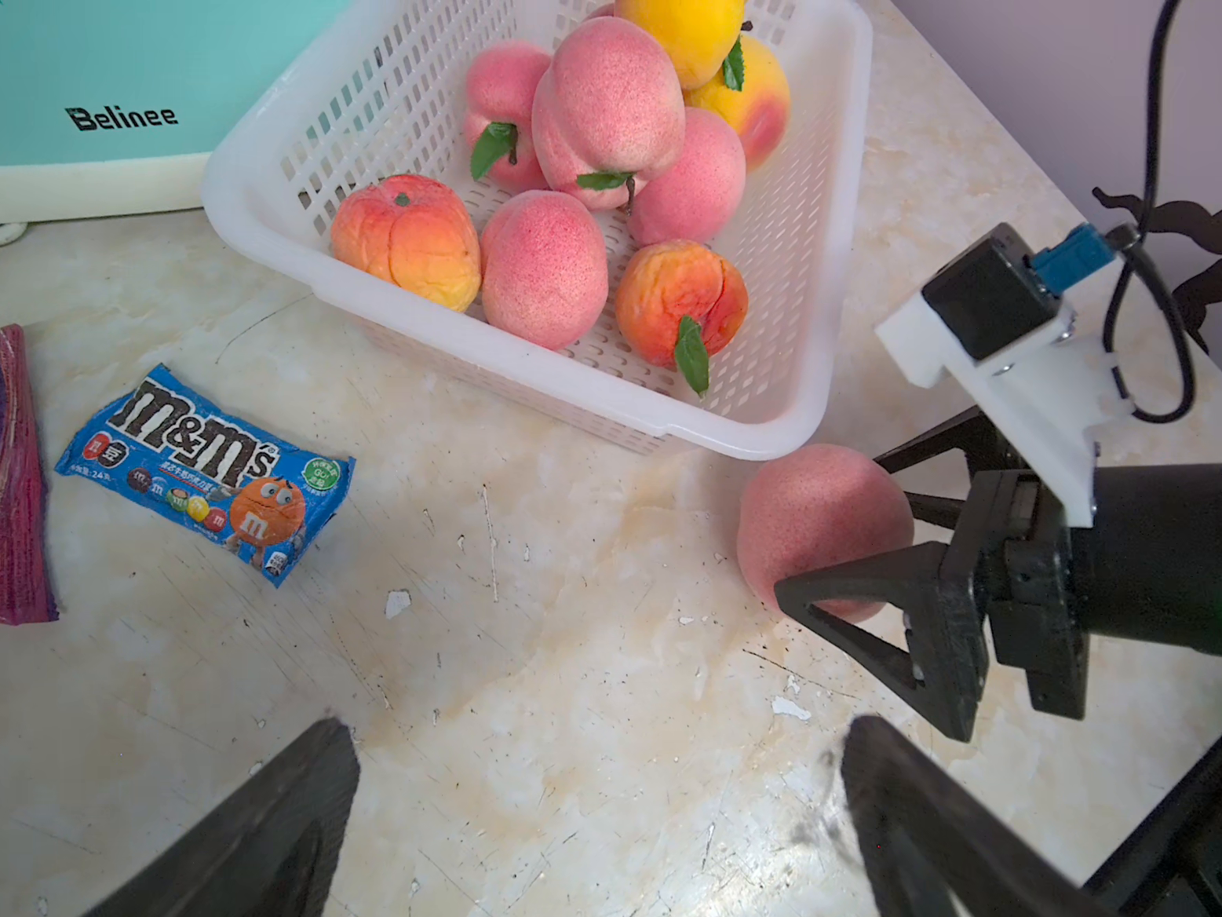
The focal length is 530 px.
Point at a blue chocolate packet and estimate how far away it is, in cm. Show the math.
Position in the image: (191, 462)
Edge pixels: (100, 411), (322, 526)
Size in pixels = √((322 - 100)² + (526 - 411)²) = 250 px
Physical size ≈ 11.6 cm
Distance = focal length × physical size / size in pixels = 530 × 11.6 / 250 = 24.6 cm
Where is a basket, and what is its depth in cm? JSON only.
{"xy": [354, 119], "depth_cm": 25.5}
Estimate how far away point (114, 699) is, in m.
0.218
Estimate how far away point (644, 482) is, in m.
0.302
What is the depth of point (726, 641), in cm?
27.7
